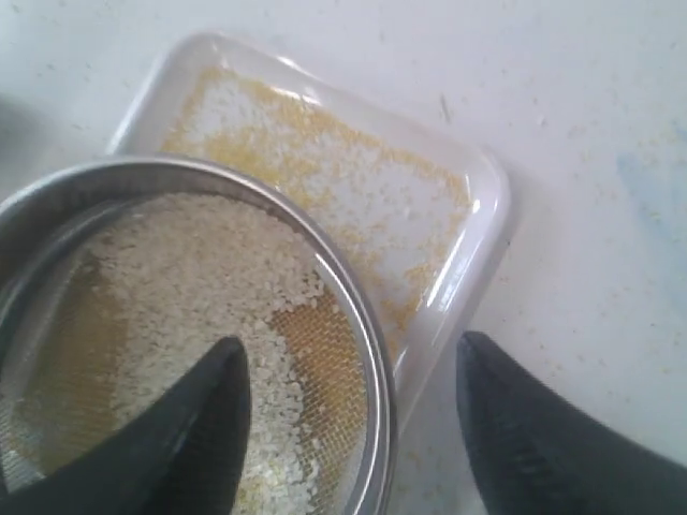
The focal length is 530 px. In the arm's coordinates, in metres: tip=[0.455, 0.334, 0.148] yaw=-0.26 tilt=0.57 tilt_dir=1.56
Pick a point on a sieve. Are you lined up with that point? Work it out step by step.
Sieve: pixel (54, 407)
Going straight down, the gripper lands at: (381, 361)
Gap right in the picture ~ -0.155 m
Gap up in the picture ~ -0.025 m
Picture right, in the arm's axes = (cos(yaw), sin(yaw)) = (cos(-0.26), sin(-0.26)) = (0.966, -0.257)
Picture up, in the arm's axes = (-sin(yaw), cos(yaw)) = (0.257, 0.966)
Move = gap right * picture right + gap up * picture up = -0.155 * (0.966, -0.257) + (-0.025) * (0.257, 0.966) = (-0.156, 0.016) m
Target = tip + move = (0.455, 0.334) + (-0.156, 0.016) = (0.299, 0.350) m
Length of the move = sqrt((-0.156)**2 + 0.016**2) = 0.157 m
Lined up (within 0.02 m)? 0.157 >= 0.02, so no
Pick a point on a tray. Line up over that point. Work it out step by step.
Tray: pixel (411, 201)
Going straight down, the gripper lands at: (381, 361)
Gap right in the picture ~ 0.015 m
Gap up in the picture ~ 0.076 m
Picture right, in the arm's axes = (cos(yaw), sin(yaw)) = (cos(-0.26), sin(-0.26)) = (0.966, -0.257)
Picture up, in the arm's axes = (-sin(yaw), cos(yaw)) = (0.257, 0.966)
Move = gap right * picture right + gap up * picture up = 0.015 * (0.966, -0.257) + 0.076 * (0.257, 0.966) = (0.034, 0.070) m
Target = tip + move = (0.455, 0.334) + (0.034, 0.070) = (0.489, 0.404) m
Length of the move = sqrt(0.034**2 + 0.070**2) = 0.078 m
Lined up before the move (within 0.02 m)? 0.078 >= 0.02, so no
